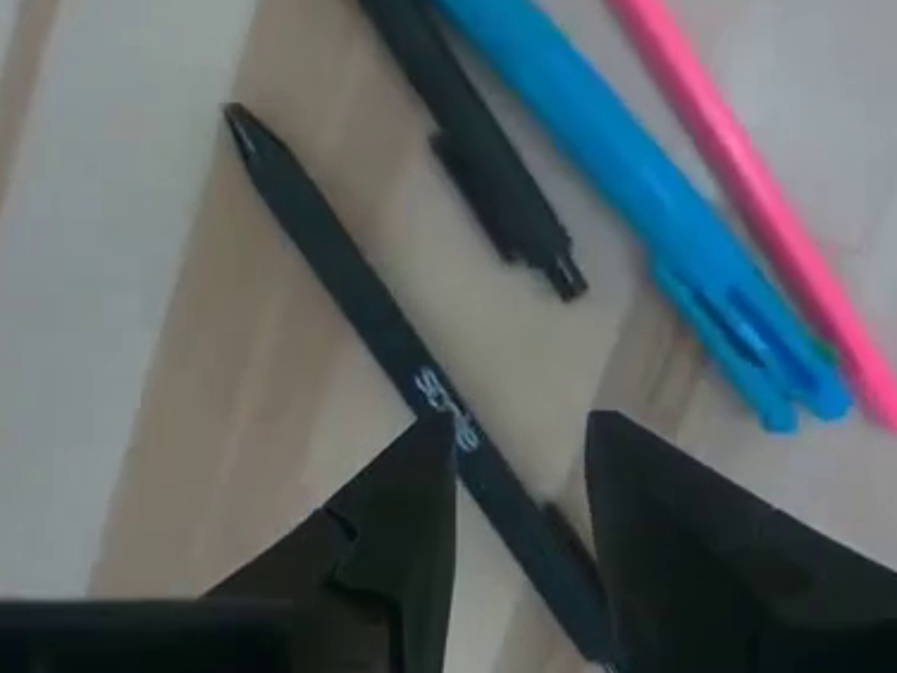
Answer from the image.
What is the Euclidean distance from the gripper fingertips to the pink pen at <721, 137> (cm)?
Straight-line range from the fingertips to the pink pen at <721, 137>: 8.3 cm.
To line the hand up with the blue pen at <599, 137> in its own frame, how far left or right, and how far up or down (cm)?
To line the gripper up with the blue pen at <599, 137> in its own frame, it should move 1.8 cm right and 3.4 cm up.
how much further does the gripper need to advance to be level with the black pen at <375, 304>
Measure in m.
In the gripper's forward direction, the gap from the tips to the black pen at <375, 304> measures 0.050 m.
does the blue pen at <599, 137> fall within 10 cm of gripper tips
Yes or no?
Yes.
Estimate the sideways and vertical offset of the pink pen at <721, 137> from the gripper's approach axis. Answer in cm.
Aligning the claw with the pink pen at <721, 137> in the gripper's own frame takes 4.4 cm right and 3.4 cm up.
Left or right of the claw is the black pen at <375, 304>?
With the gripper as reference, the black pen at <375, 304> sits to the left.
